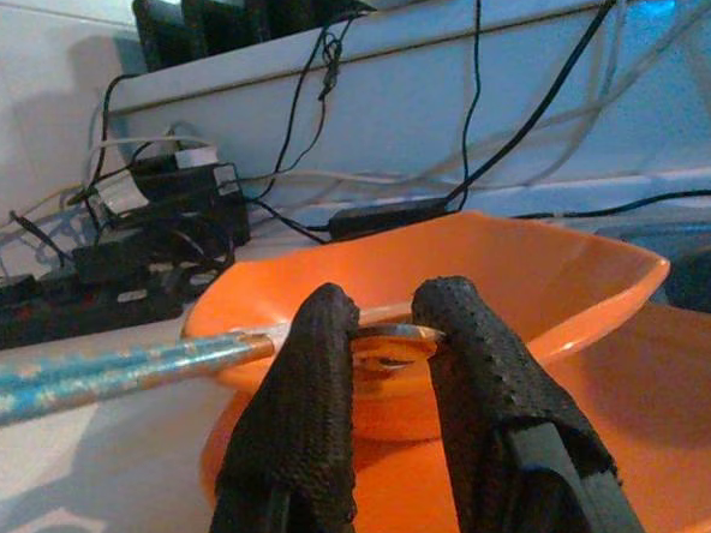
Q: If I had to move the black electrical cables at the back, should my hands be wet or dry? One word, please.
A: Dry
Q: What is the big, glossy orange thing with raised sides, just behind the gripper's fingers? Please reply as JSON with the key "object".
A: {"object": "bowl"}
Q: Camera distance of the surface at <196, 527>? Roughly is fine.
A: 178 mm
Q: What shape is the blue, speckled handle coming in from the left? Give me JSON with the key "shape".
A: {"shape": "long and thin"}
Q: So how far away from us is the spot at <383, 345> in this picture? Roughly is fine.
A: 92 mm
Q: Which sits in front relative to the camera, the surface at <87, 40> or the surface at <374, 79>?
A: the surface at <374, 79>
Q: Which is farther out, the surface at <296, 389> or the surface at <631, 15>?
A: the surface at <631, 15>
